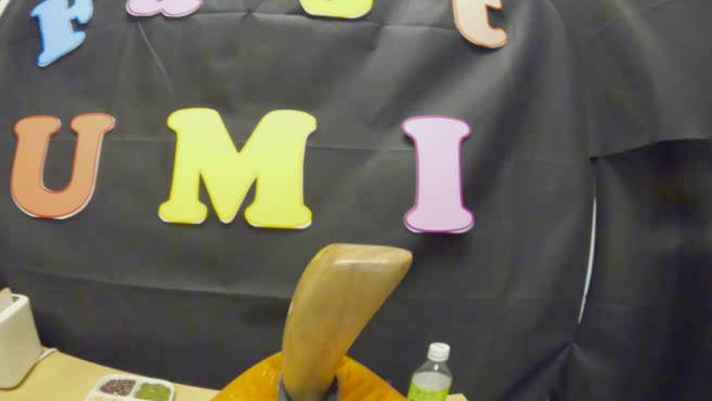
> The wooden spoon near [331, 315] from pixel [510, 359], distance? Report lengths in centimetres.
Measured point to point, the wooden spoon near [331, 315] and pixel [510, 359] are 93.0 centimetres apart.
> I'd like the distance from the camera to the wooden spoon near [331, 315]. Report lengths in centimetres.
The distance from the camera to the wooden spoon near [331, 315] is 9.2 centimetres.
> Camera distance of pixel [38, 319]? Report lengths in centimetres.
Pixel [38, 319] has a depth from the camera of 54.4 centimetres.
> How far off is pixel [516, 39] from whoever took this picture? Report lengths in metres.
The range from the camera to pixel [516, 39] is 0.866 metres.
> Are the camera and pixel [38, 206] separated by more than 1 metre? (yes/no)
No
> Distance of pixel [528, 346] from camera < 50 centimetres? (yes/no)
No
